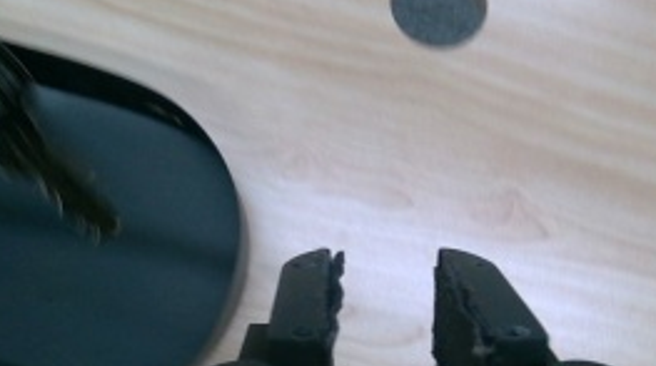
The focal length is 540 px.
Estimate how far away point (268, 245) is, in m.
0.255
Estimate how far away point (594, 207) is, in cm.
26.3
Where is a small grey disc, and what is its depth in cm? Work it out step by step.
Pixel: (437, 6)
Edge pixels: (390, 8), (487, 8)
Apparent span = 487 − 390 = 97 px
Actual span ≈ 5.0 cm
Distance = focal length × actual span ÷ apparent span = 540 × 5.0 ÷ 97 = 27.8 cm
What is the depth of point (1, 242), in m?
0.249
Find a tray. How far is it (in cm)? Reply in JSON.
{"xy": [66, 305], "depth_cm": 24.8}
